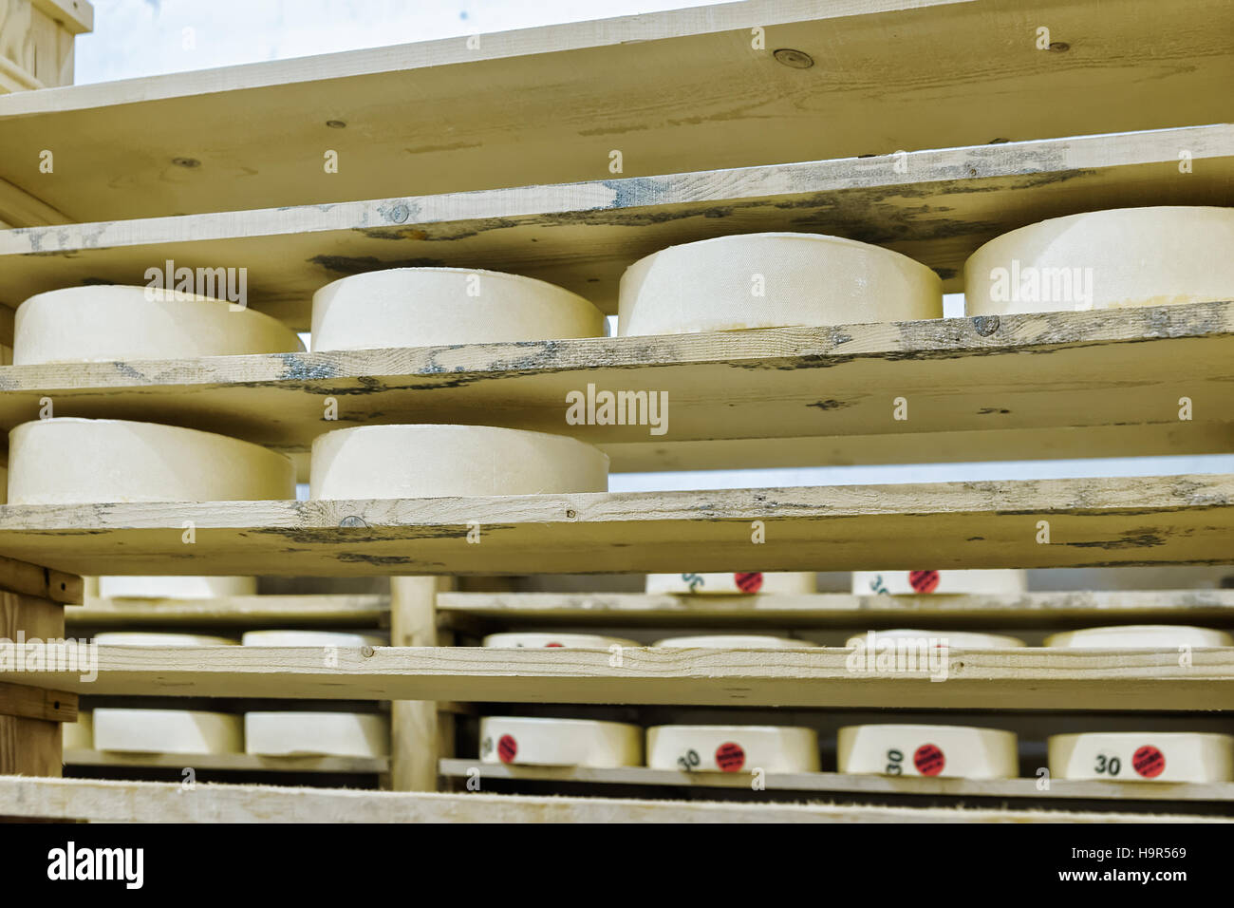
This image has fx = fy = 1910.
Operator: Please compare the vertical wooden post at (418, 715) and the round cheese wheel at (773, 286) and say which is nearer to the camera.
Robot: The round cheese wheel.
Operator: What is the longest measurement of the round cheese wheel at (773, 286)?
Robot: 1.2 ft.
Operator: Compute the norm of the vector from the round cheese wheel at (773, 286) to the vertical wooden post at (418, 715).
Robot: 4.8 ft.
